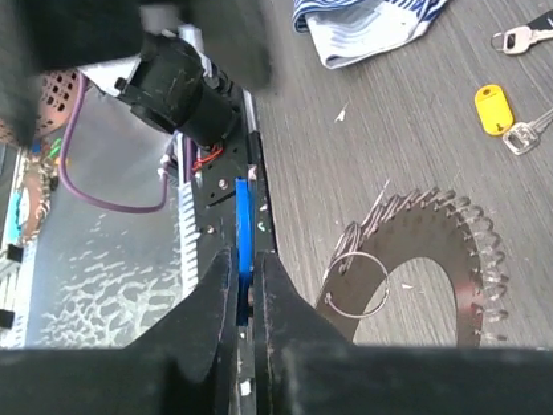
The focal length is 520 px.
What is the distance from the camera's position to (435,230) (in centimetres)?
41.5

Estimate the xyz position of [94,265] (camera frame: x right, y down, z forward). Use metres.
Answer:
(-0.248, 0.080, 0.702)

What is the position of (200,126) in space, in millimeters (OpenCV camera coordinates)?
(-85, -90, 578)

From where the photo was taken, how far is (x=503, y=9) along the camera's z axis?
1.463 ft

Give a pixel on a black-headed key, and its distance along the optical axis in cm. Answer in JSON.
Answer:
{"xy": [533, 31], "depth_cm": 41.8}

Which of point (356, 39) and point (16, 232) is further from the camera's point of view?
point (16, 232)

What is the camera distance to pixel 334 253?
467 millimetres

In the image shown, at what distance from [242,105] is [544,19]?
1.050 feet

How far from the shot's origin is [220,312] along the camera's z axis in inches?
3.79

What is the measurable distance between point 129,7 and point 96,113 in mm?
757

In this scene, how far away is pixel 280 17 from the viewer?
0.641 meters

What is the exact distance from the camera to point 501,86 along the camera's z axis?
0.422 m

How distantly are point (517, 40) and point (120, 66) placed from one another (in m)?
0.358

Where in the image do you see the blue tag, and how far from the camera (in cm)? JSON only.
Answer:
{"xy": [243, 222], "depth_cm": 12.4}

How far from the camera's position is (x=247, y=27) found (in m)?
0.113

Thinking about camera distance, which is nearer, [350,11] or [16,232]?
[350,11]

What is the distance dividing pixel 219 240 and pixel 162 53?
20.0cm

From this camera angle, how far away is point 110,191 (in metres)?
0.747

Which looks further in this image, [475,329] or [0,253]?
[0,253]
